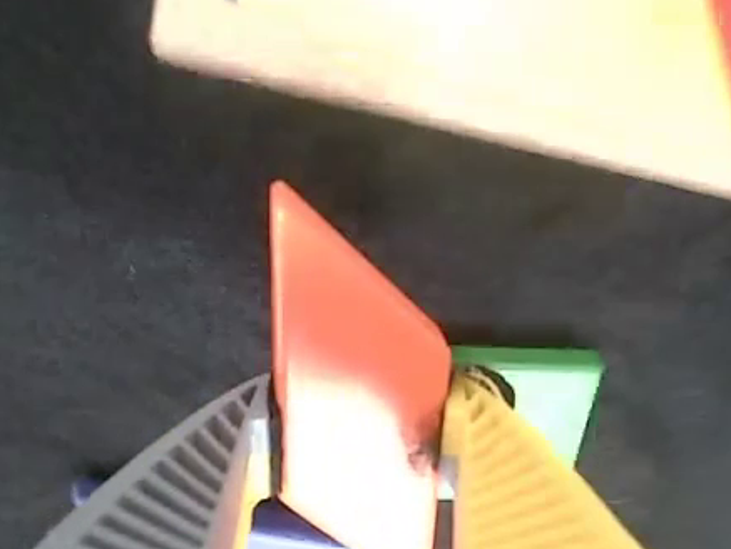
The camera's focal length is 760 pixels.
The z-distance from the camera to the spot at <571, 233> is sixteen centimetres.
The spot at <132, 153> lies at roughly thirteen centimetres from the camera.
Relative to the camera, the spot at <4, 273> sits at a depth of thirteen centimetres.
